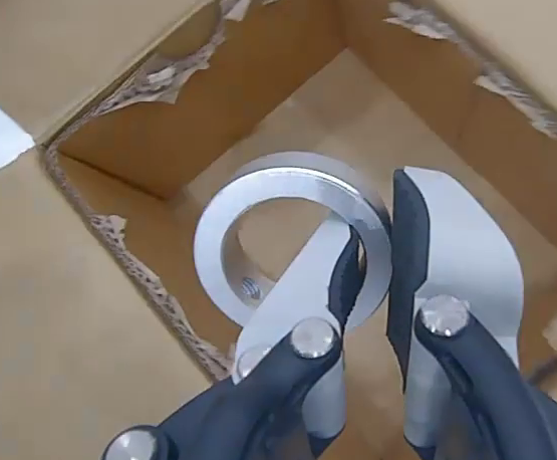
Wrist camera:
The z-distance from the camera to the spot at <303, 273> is 4.4 inches.
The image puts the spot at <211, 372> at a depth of 11.1 inches.
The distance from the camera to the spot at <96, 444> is 10.9 inches.
